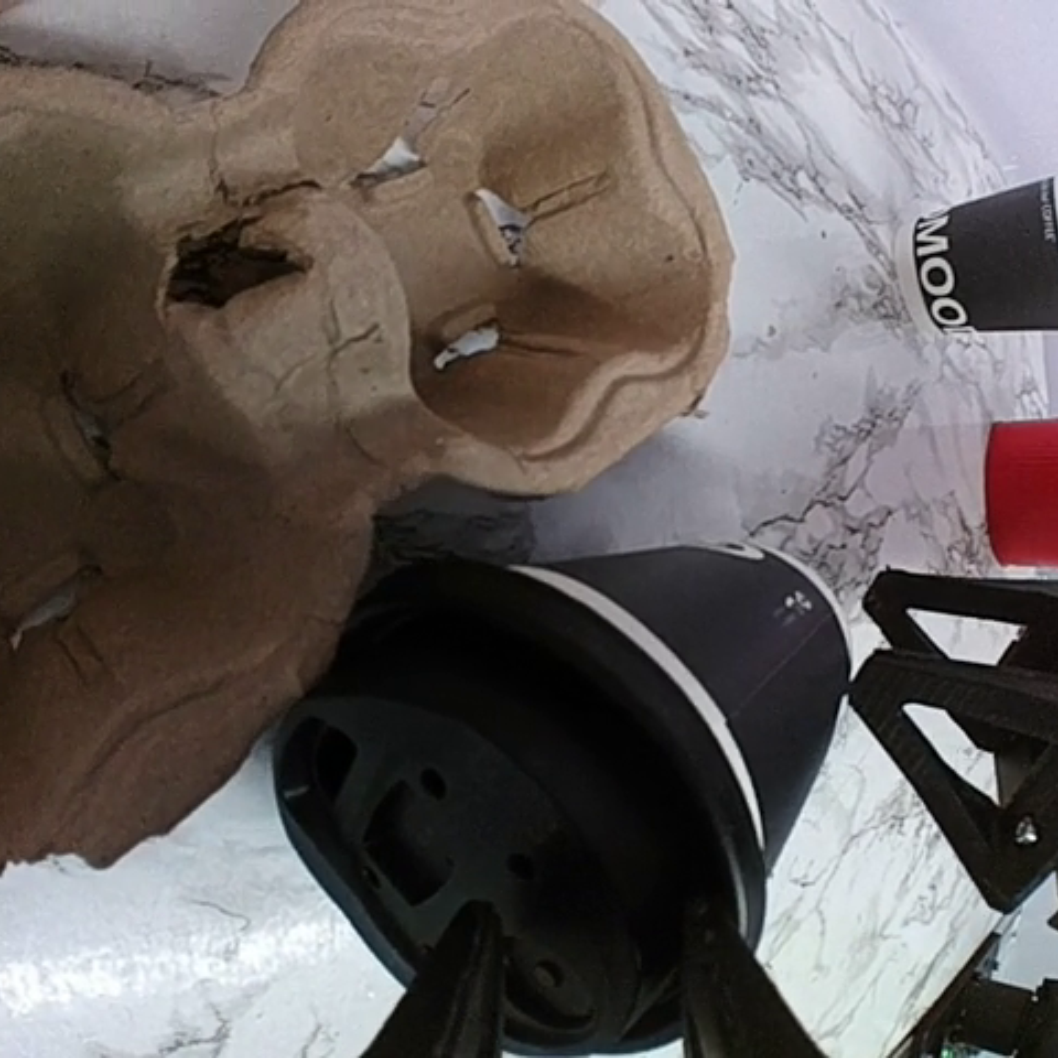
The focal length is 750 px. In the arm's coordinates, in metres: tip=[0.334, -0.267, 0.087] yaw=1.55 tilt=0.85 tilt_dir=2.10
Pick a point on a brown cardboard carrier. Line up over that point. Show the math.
Brown cardboard carrier: at (206, 303)
Spot straight below the gripper: (586, 928)
Error right in the picture ≈ -0.036 m
Error up in the picture ≈ 0.091 m
Picture right, in the arm's axes = (cos(yaw), sin(yaw)) = (cos(1.55), sin(1.55)) = (0.021, 1.000)
Picture up, in the arm's axes = (-sin(yaw), cos(yaw)) = (-1.000, 0.021)
Move = error right × picture right + error up × picture up = -0.036 × (0.021, 1.000) + 0.091 × (-1.000, 0.021) = (-0.092, -0.034) m
Target = tip + move = (0.334, -0.267) + (-0.092, -0.034) = (0.242, -0.301) m
Distance to move = √((-0.092)² + (-0.034)²) = 0.098 m
Lined up before moving (within 0.02 m)? 0.098 ≥ 0.02, so no
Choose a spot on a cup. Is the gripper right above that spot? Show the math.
Cup: at (1043, 254)
Spot straight below the gripper: (586, 928)
Error right in the picture ≈ 0.289 m
Error up in the picture ≈ 0.180 m
Picture right, in the arm's axes = (cos(yaw), sin(yaw)) = (cos(1.55), sin(1.55)) = (0.021, 1.000)
Picture up, in the arm's axes = (-sin(yaw), cos(yaw)) = (-1.000, 0.021)
Move = error right × picture right + error up × picture up = 0.289 × (0.021, 1.000) + 0.180 × (-1.000, 0.021) = (-0.174, 0.293) m
Target = tip + move = (0.334, -0.267) + (-0.174, 0.293) = (0.160, 0.026) m
Distance to move = √((-0.174)² + 0.293²) = 0.341 m
Lined up (within 0.02 m)? 0.341 ≥ 0.02, so no
